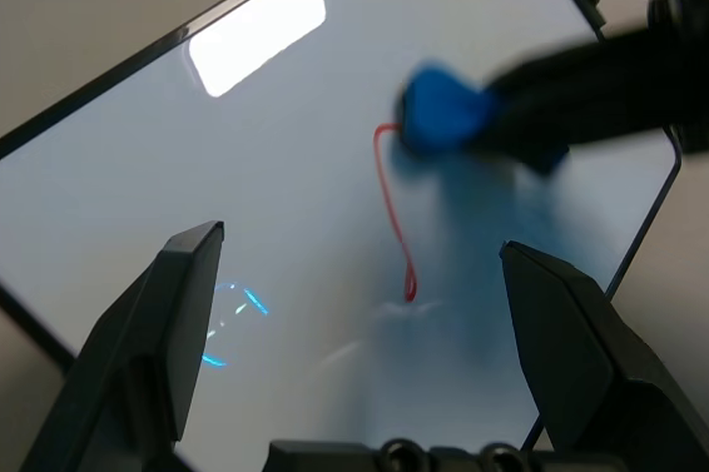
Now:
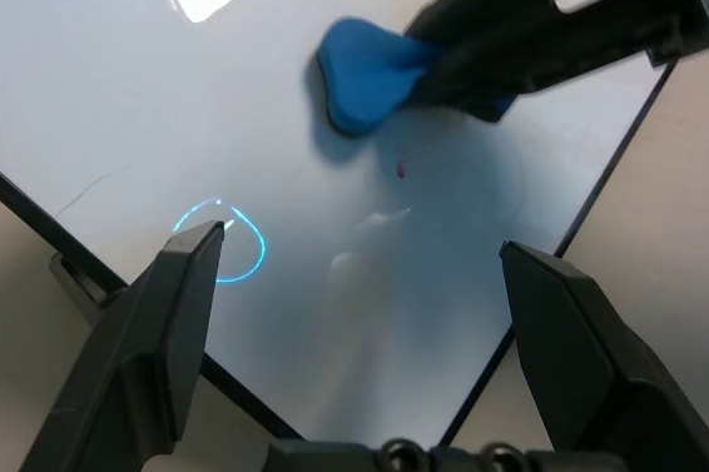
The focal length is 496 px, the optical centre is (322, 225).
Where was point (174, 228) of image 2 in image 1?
hidden
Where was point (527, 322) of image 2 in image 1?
on the gripper
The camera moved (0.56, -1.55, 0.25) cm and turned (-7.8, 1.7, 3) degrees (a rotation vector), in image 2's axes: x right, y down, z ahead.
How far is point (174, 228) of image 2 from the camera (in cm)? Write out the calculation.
In image 1: hidden, so can't triangulate
Depth by eye ~ 17.9 cm
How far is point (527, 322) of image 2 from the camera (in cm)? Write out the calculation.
In image 1: it moves with the camera, so can't triangulate
Depth by eye ~ 10.9 cm
